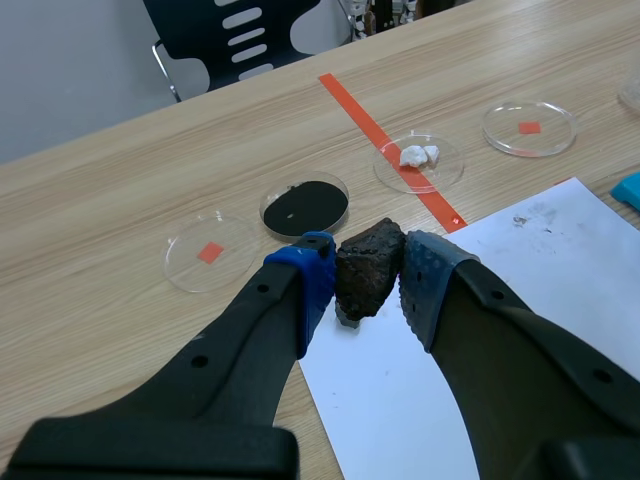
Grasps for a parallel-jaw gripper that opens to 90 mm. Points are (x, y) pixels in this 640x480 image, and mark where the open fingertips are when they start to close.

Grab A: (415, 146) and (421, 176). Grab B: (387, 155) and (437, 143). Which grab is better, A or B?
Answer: A

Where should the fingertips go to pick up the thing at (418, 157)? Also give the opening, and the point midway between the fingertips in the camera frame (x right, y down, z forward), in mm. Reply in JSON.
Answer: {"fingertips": [[392, 166], [444, 152]], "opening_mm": 55, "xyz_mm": [96, -89, 398]}

